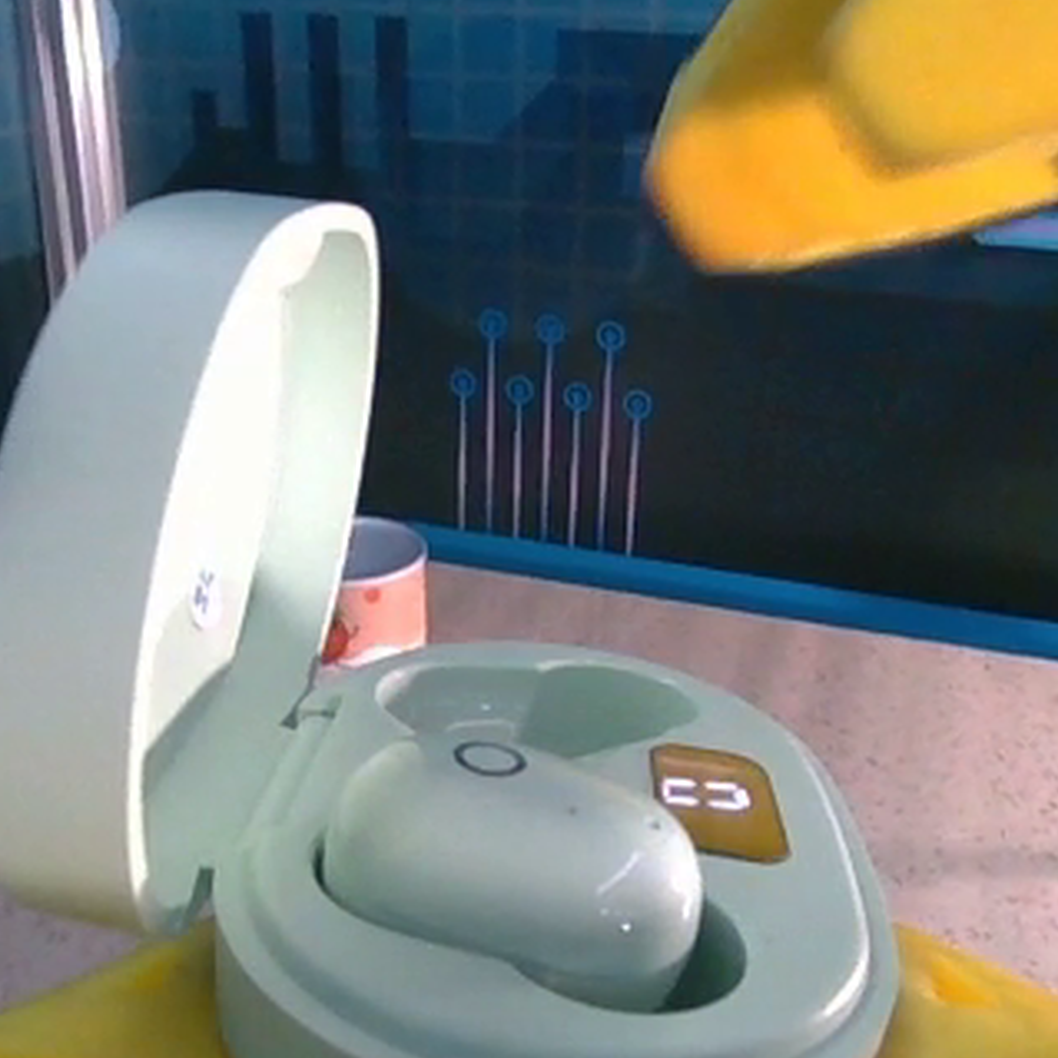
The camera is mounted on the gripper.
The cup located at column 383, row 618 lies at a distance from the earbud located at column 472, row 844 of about 54.1 cm.
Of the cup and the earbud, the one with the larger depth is the cup.
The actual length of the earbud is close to 2.1 cm.
